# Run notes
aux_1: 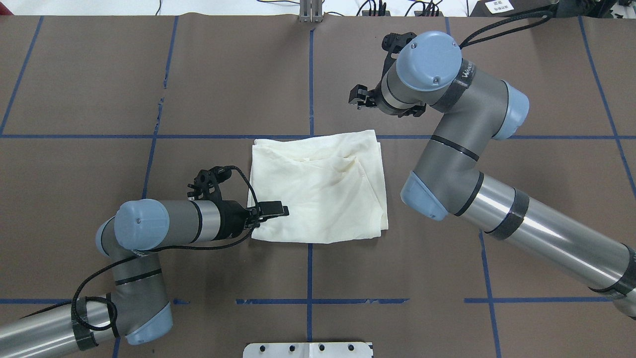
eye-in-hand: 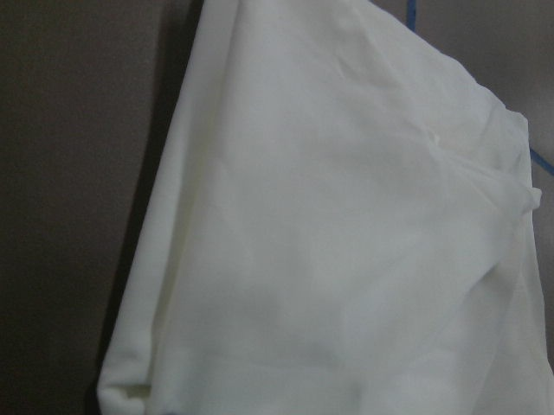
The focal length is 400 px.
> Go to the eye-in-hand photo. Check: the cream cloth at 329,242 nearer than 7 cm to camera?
No
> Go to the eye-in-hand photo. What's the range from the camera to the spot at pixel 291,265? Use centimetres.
Close to 16.3 cm.
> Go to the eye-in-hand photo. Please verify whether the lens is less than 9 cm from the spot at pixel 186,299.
No
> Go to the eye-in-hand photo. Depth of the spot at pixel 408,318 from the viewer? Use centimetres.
Somewhere near 21.6 cm.
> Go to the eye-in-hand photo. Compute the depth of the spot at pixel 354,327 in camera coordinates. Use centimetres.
About 18.5 cm.
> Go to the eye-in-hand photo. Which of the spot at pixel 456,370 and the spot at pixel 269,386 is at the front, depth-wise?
The spot at pixel 269,386, by the look of it.
